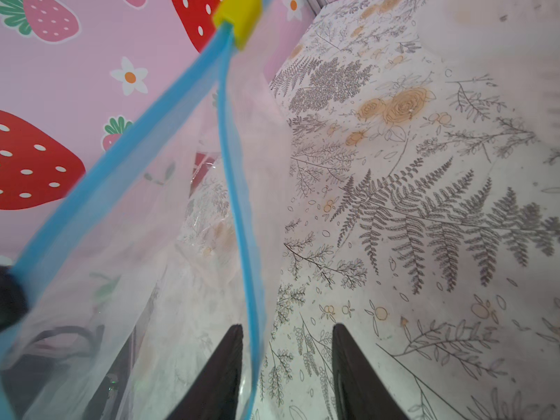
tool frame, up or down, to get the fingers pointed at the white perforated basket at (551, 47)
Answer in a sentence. Move the gripper up.
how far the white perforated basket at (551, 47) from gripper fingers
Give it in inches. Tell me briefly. Roughly 10.3 inches.
